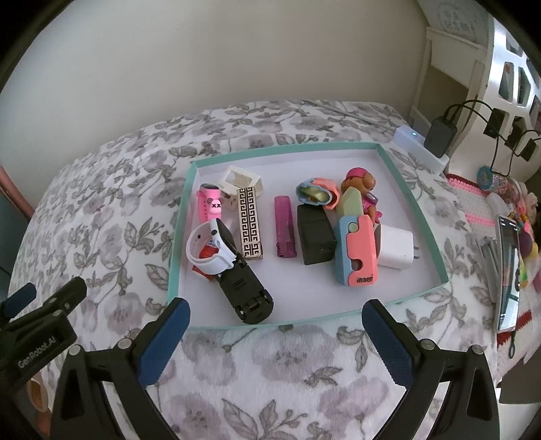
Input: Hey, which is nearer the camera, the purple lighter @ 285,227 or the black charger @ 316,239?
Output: The black charger, by the look of it.
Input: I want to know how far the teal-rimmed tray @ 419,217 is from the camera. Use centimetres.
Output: 21.0 cm from the camera.
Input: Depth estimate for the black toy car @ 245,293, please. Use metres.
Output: I'd say 0.182 m.
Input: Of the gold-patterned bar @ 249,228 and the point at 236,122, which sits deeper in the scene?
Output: The point at 236,122 is further.
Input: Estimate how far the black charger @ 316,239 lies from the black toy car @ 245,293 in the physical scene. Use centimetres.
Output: About 8.0 cm, straight-line.
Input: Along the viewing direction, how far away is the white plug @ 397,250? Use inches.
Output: Roughly 7.3 in.
